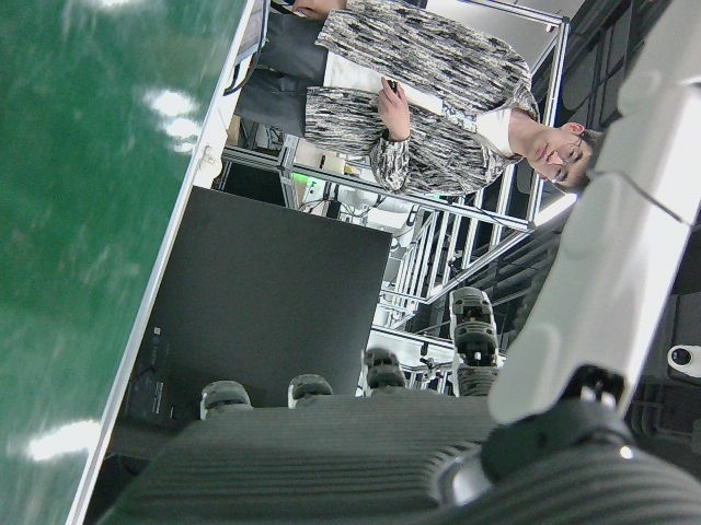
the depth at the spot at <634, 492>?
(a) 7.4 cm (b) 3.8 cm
(a)

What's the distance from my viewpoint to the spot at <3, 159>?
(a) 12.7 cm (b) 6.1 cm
(a)

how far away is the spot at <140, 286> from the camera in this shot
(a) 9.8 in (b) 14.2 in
(a)

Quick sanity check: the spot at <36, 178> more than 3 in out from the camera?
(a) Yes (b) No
(a)

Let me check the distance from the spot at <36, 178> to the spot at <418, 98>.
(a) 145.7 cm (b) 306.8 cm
(a)

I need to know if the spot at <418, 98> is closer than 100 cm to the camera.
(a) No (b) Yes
(a)

